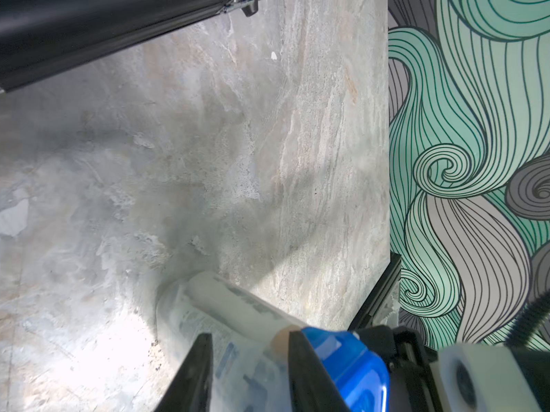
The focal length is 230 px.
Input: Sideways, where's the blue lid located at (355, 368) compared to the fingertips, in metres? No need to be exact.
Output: Right 0.05 metres
